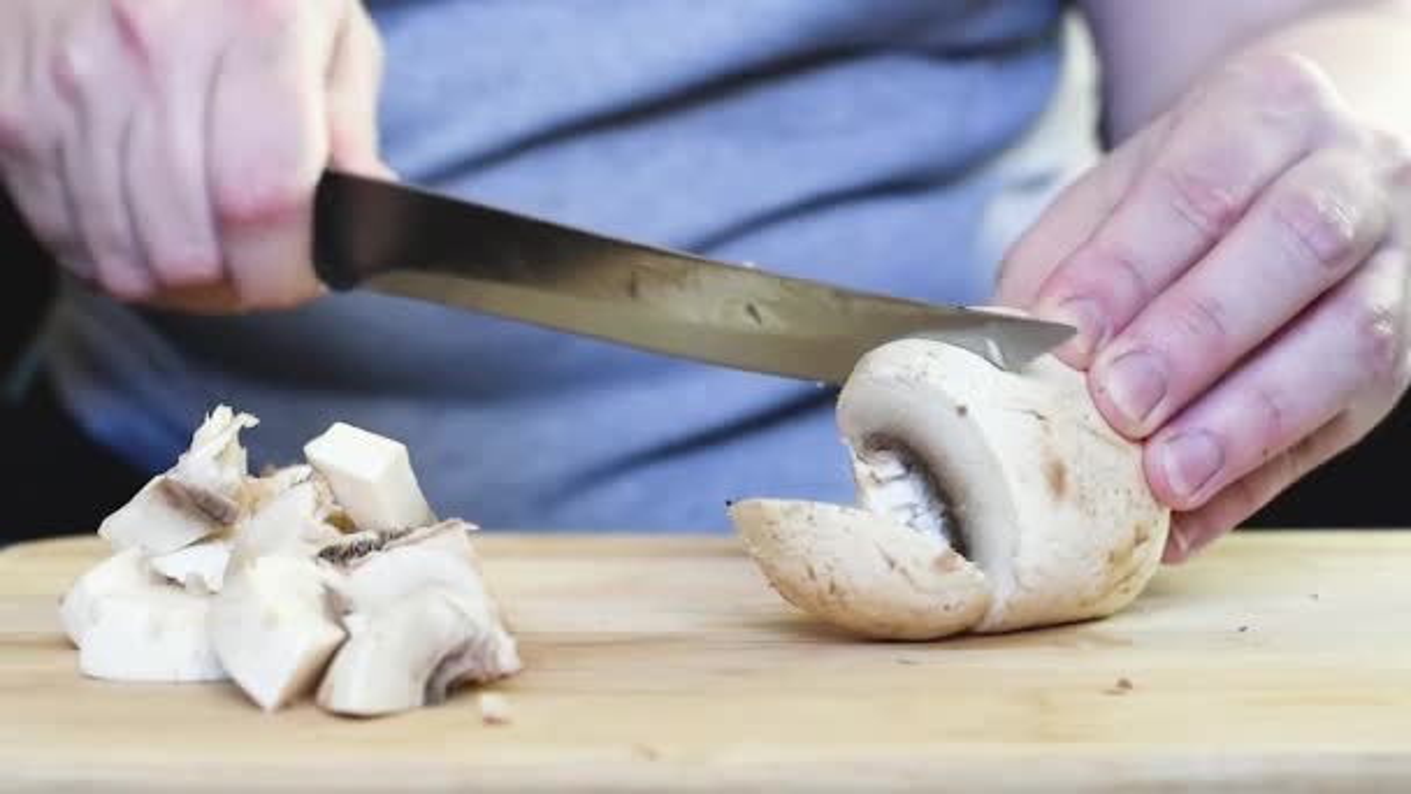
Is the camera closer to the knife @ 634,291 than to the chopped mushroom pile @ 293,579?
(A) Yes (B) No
B
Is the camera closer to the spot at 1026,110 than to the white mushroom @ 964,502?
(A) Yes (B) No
B
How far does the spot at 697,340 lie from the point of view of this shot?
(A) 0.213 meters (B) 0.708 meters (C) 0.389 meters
B
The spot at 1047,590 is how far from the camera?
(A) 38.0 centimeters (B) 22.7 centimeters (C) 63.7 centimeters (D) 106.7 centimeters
C
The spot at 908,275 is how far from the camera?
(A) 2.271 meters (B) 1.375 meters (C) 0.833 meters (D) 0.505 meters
C
